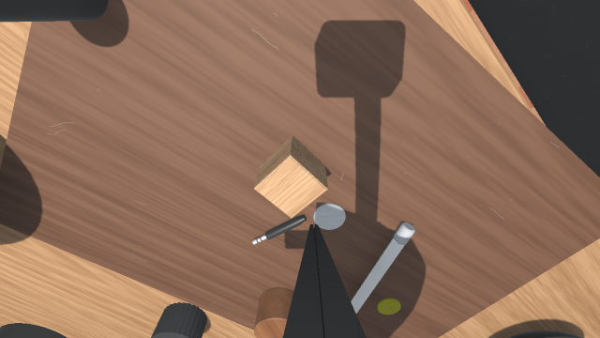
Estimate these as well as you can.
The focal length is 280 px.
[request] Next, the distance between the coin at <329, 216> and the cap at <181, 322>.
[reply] 17 centimeters
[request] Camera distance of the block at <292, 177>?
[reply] 16 centimeters
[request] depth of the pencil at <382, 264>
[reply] 23 centimeters
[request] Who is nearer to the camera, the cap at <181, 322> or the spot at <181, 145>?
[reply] the spot at <181, 145>
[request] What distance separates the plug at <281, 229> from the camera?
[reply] 21 centimeters
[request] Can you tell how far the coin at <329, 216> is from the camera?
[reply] 21 centimeters
